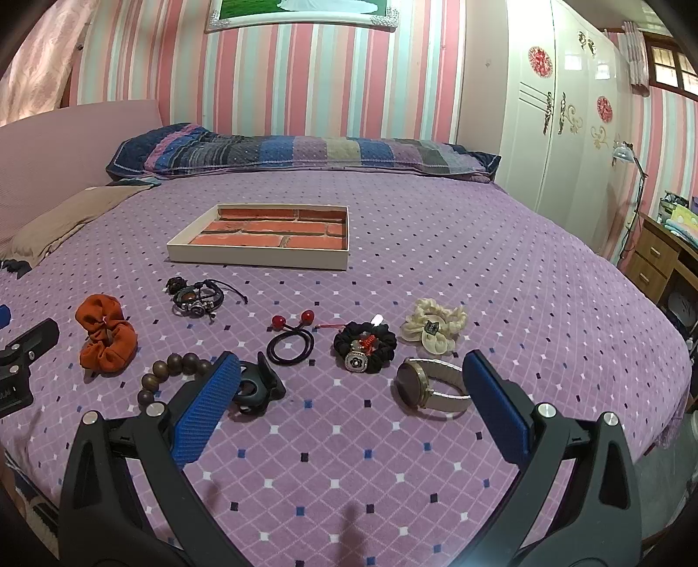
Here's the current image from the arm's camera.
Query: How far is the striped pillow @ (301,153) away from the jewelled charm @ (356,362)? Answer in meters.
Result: 1.149 m.
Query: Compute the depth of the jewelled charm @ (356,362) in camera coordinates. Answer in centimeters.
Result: 25.6 cm.
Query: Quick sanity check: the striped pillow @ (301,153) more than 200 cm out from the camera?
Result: Nope.
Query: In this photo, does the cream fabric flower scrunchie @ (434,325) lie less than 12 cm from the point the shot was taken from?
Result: Nope.
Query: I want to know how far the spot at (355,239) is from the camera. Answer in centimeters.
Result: 54.4 cm.
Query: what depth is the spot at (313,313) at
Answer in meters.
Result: 0.317 m.
